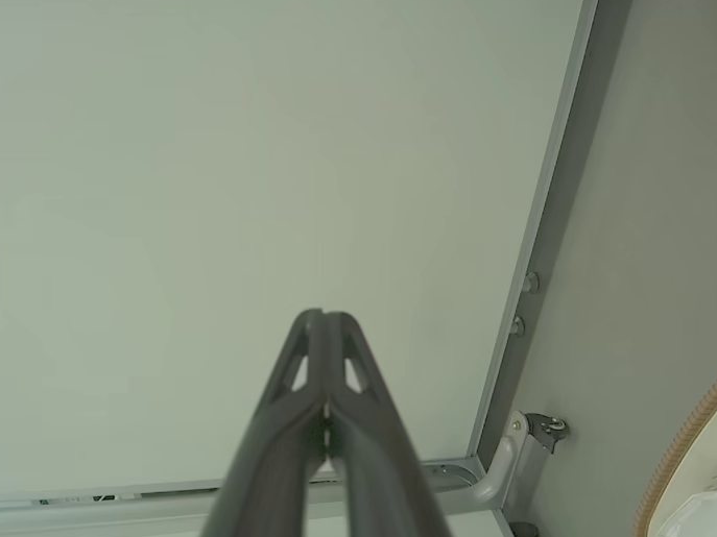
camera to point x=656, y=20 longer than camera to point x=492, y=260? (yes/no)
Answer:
no
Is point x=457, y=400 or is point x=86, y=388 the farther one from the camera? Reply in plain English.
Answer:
point x=457, y=400
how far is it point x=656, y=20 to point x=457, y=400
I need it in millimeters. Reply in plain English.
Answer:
The distance is about 643 mm.
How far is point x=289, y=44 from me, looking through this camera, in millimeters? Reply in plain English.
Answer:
Depth: 609 mm.
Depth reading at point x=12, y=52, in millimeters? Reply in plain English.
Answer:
About 544 mm from the camera.
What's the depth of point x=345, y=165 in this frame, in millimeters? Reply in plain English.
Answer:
Approximately 695 mm.
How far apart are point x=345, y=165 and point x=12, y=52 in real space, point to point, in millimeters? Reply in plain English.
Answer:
The distance is about 415 mm.
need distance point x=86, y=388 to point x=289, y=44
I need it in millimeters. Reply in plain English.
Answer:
Estimated: 604 mm.
